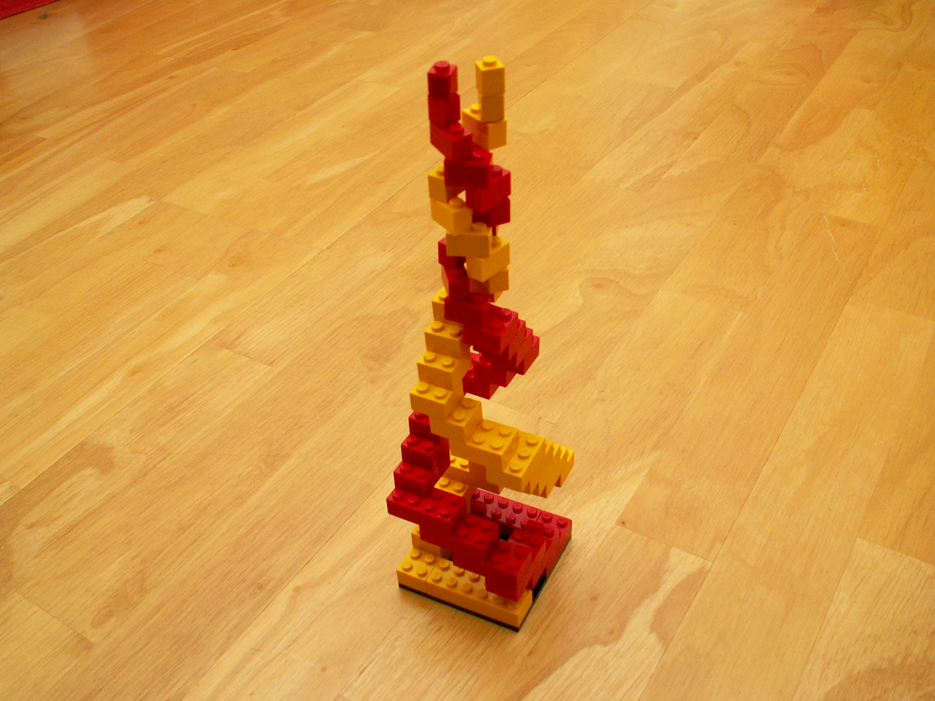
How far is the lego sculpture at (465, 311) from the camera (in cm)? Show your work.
Edge pixels: (496, 59), (469, 611)
Physical size ≈ 22.8 cm
Size in pixels = √((496 - 469)² + (611 - 59)²) = 553 px
Focal length ≈ 940 px
Distance from the camera = focal length × physical size / size in pixels = 940 × 22.8 / 553 = 38.8 cm
